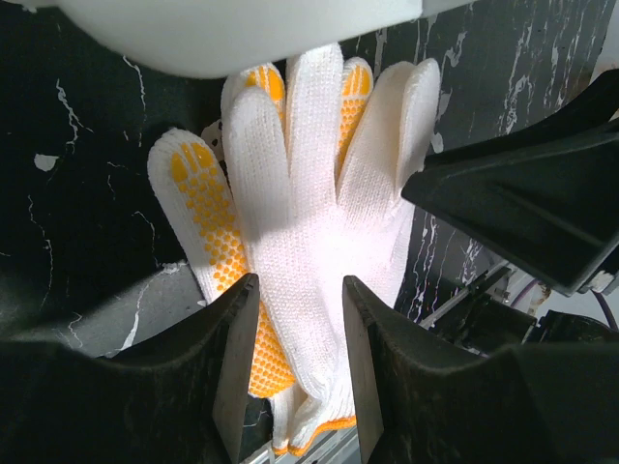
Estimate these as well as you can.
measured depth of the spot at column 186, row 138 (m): 0.131
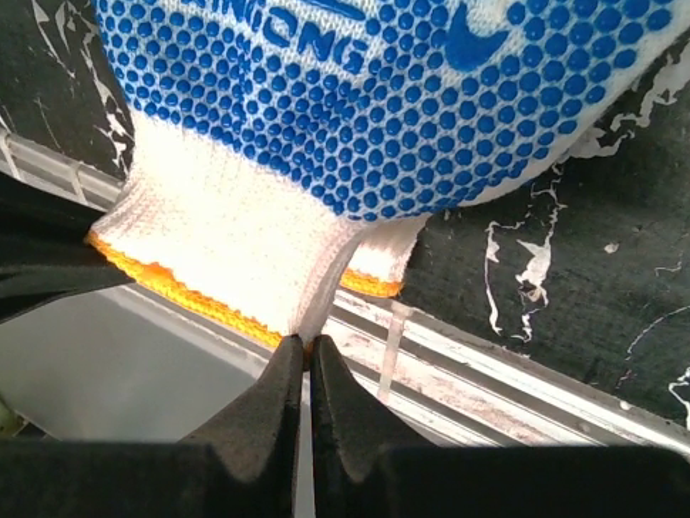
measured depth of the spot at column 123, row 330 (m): 0.336
